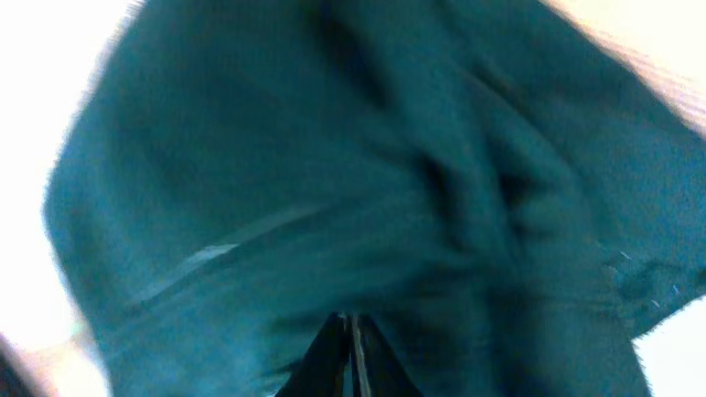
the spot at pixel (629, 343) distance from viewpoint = 12.5 cm
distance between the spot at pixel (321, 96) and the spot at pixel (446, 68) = 5.5 cm
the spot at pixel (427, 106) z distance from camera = 14.2 cm
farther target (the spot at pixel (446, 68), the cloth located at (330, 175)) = the cloth located at (330, 175)
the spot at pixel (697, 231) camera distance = 11.2 cm
